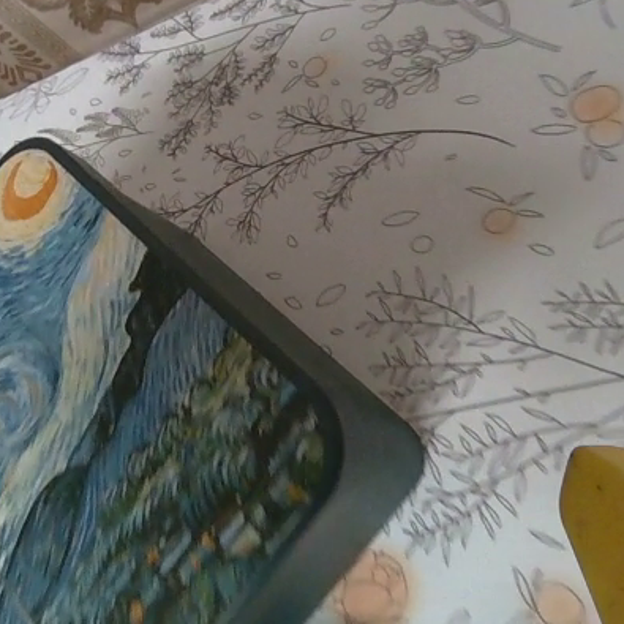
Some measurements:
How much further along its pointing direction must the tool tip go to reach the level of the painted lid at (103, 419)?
31 mm
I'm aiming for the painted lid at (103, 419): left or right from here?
left
